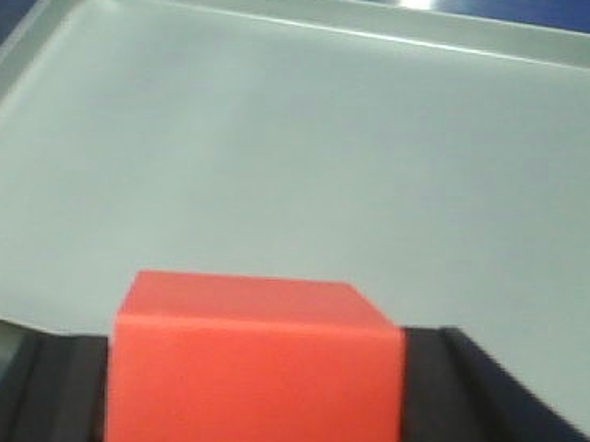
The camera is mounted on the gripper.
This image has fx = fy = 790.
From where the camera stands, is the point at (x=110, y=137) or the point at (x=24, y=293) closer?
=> The point at (x=24, y=293)
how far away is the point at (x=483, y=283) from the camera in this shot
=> 0.330 meters
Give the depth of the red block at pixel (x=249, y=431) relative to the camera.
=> 0.093 meters
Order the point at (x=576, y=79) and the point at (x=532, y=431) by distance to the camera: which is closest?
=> The point at (x=532, y=431)
